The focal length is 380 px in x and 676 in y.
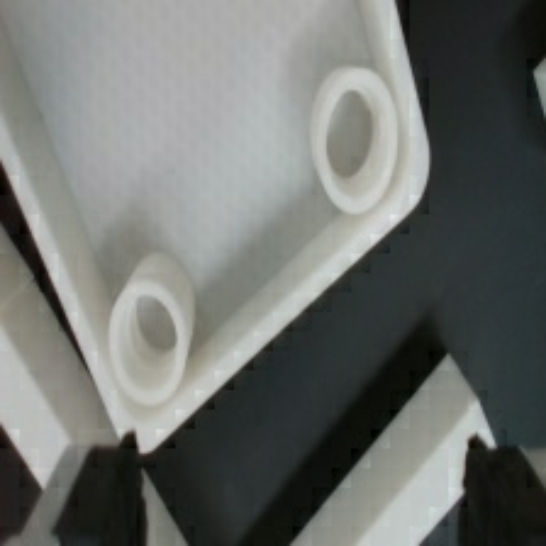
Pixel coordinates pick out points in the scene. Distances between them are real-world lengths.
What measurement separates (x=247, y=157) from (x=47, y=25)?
9.4cm

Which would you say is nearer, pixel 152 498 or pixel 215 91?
pixel 215 91

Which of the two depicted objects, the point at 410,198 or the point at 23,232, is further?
the point at 23,232

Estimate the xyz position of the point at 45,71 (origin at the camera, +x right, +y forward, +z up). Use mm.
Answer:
(-105, 175, 50)

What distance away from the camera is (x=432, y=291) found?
7.94 inches

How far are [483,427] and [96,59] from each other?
0.670ft

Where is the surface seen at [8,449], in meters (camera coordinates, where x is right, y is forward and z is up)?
(-0.142, 0.203, -0.054)

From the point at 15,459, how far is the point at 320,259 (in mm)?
172

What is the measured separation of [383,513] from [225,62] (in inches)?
5.63

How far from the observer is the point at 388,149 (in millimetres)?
161

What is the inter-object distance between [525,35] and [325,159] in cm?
10.6

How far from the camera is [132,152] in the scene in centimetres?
18.2

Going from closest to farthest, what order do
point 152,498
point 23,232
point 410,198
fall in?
point 410,198
point 23,232
point 152,498

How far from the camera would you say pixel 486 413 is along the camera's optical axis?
0.705 feet

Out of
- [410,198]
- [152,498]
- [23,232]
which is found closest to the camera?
[410,198]

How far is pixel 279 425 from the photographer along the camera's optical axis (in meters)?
0.21

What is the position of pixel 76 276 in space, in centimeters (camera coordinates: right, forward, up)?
(-9.0, 17.4, -0.2)

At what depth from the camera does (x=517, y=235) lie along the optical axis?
0.20 meters

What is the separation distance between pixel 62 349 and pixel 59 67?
74 mm

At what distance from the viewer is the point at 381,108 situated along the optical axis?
0.16 metres

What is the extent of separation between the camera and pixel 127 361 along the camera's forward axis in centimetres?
17.7

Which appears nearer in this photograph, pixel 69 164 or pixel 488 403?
pixel 69 164

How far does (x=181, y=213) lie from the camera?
0.617ft
